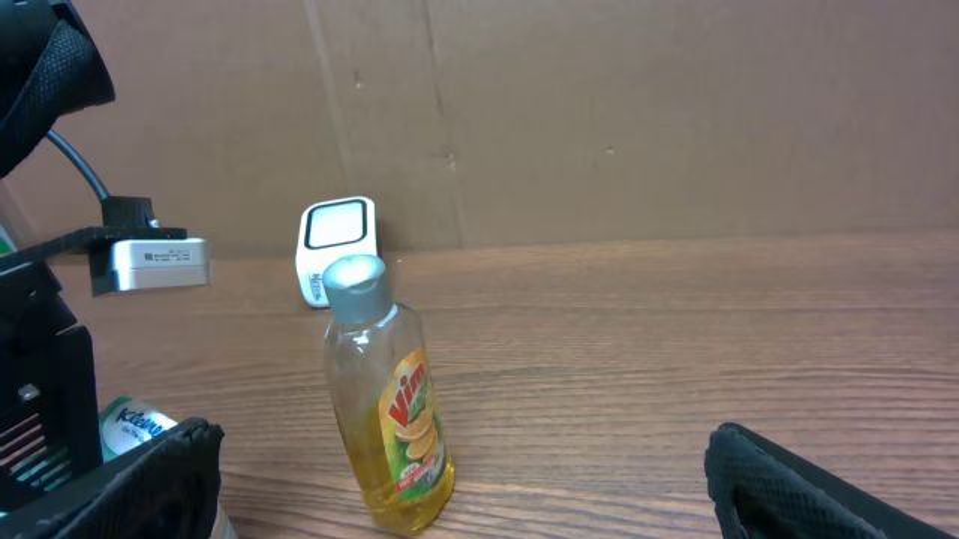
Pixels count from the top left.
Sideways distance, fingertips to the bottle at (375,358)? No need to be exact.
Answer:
left by 5 centimetres
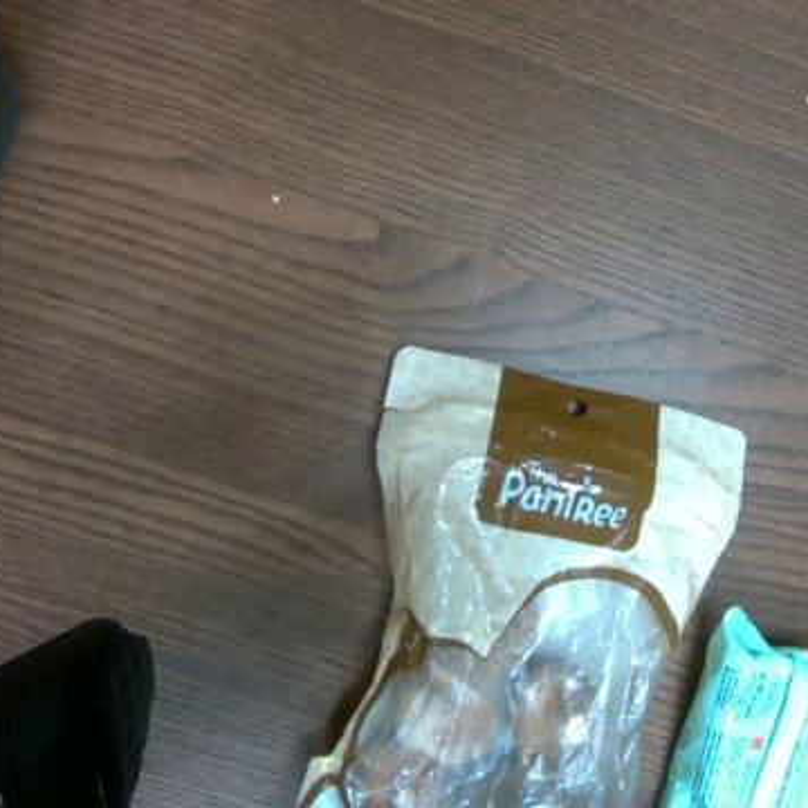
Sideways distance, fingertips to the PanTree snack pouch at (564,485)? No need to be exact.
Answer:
right by 3 centimetres
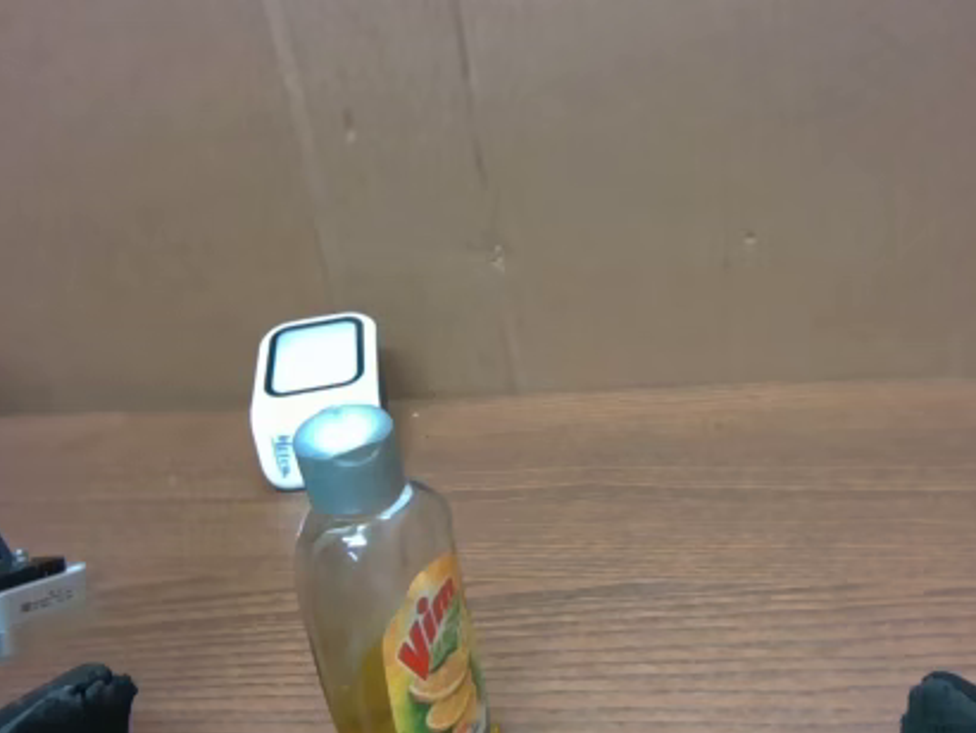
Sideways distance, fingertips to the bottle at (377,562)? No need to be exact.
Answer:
left by 5 centimetres
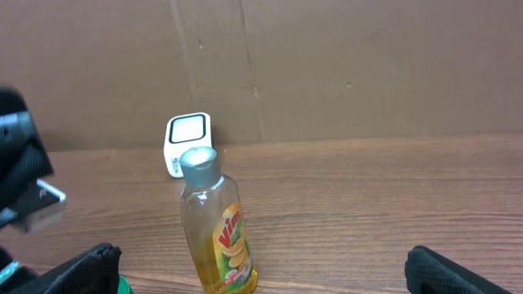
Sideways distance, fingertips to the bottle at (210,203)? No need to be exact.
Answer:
left by 5 centimetres
